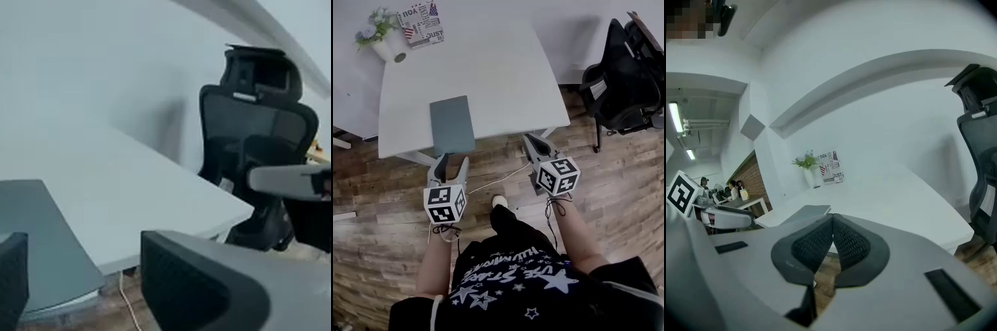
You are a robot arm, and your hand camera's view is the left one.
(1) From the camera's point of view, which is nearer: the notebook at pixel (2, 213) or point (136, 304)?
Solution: the notebook at pixel (2, 213)
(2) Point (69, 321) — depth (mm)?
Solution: 818 mm
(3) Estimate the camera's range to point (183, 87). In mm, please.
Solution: 1071 mm
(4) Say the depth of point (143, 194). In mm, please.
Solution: 429 mm
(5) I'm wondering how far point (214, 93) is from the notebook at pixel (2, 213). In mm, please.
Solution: 940 mm
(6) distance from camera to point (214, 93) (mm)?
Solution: 988 mm
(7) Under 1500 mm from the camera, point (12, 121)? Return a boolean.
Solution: true
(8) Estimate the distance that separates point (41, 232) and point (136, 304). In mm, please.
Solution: 978 mm
